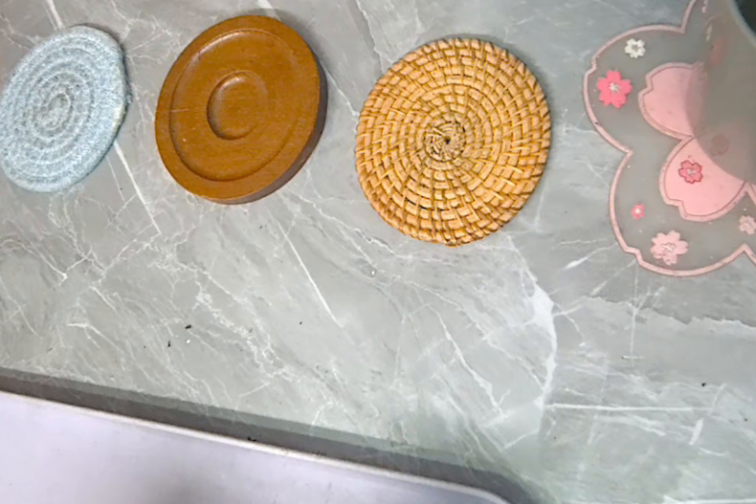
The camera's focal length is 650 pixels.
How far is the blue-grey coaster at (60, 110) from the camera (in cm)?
40.7
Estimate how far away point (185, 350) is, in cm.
36.5
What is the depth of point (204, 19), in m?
0.419
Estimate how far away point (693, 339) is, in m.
0.293
